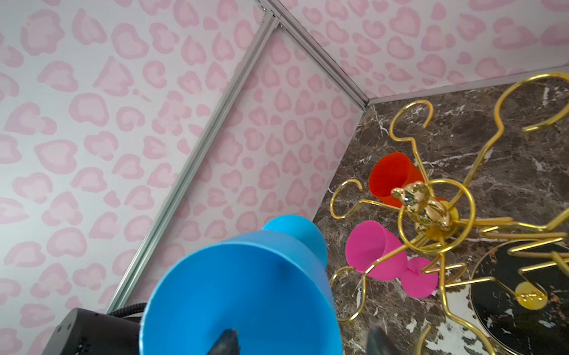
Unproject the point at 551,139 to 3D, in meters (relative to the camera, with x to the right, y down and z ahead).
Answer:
(0.451, -0.059, 0.431)

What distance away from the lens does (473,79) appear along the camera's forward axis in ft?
2.057

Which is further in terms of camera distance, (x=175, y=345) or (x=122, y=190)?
(x=122, y=190)

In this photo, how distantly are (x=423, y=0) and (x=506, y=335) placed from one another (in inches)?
22.51

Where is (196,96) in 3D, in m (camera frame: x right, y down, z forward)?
(-0.229, -0.199, 0.734)

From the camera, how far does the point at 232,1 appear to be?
2.453 feet

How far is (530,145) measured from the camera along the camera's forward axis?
0.453m

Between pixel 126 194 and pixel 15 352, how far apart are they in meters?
0.392

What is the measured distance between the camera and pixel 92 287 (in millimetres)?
676

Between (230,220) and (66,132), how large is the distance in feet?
1.399

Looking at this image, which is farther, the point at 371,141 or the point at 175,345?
the point at 371,141

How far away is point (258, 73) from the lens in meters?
0.801

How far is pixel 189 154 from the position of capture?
74.2cm

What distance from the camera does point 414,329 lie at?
1.530 feet

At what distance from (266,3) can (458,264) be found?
75.0 cm

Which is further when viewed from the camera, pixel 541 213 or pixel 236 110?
pixel 236 110

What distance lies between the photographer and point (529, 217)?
1.332ft

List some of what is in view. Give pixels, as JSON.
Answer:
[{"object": "pink glass", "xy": [371, 253]}, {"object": "red glass", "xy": [391, 179]}, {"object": "wine glass rack", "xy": [424, 215]}, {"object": "bowl", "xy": [243, 323]}]
